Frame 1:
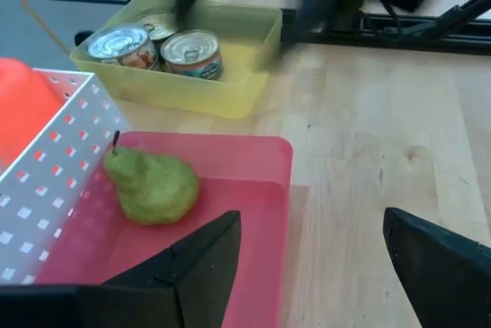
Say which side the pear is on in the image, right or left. left
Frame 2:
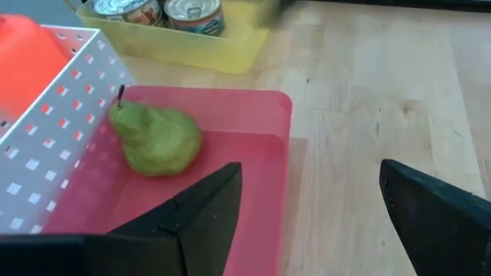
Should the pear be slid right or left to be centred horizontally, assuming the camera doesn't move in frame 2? right
